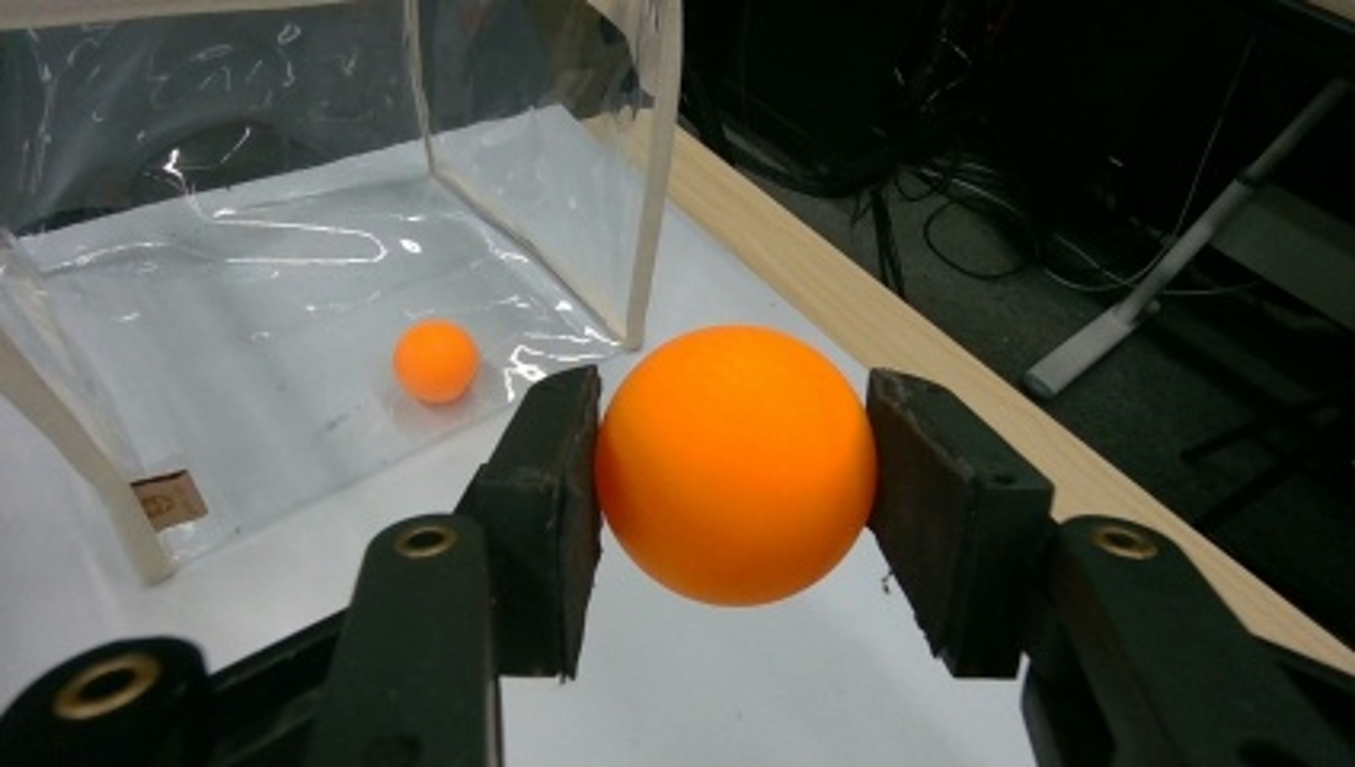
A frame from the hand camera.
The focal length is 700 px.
Operator: gripper aperture needed for the small orange ball located at column 436, row 349, in millimetres? No need to be exact.
Robot: 39 millimetres.
Operator: Could you tell me how far apart the small tan tag located at column 167, row 493 and the small orange ball located at column 436, row 349 really are, in millimetres? No need to be exact.
Robot: 119 millimetres.
